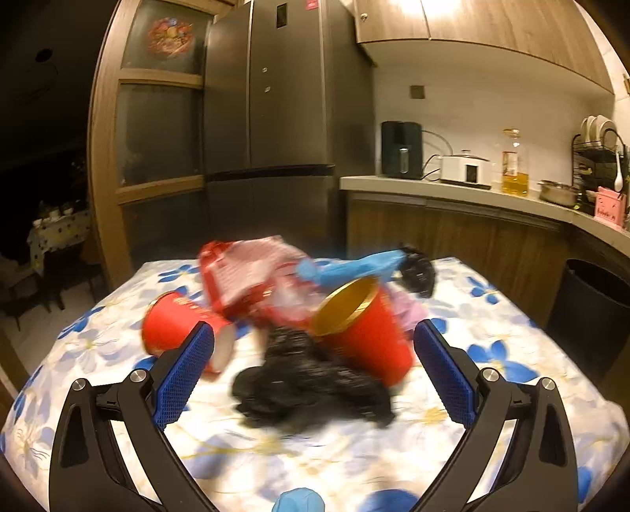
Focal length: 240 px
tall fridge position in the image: (275, 118)
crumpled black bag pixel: (311, 390)
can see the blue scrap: yes
